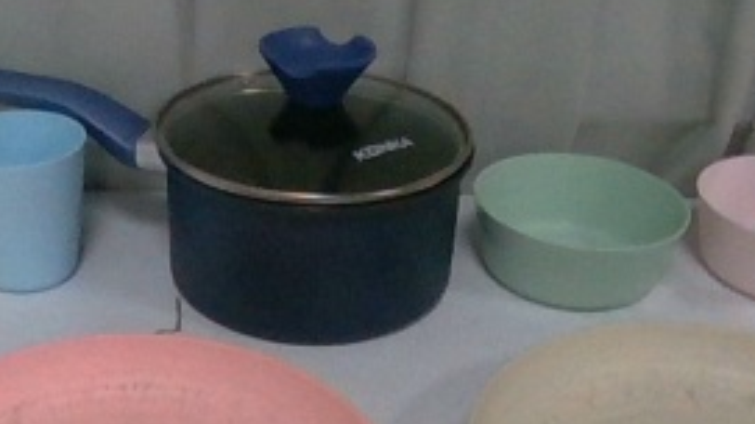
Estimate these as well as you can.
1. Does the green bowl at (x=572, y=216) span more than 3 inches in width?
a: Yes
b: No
a: Yes
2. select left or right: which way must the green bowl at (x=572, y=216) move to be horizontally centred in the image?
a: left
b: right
a: left
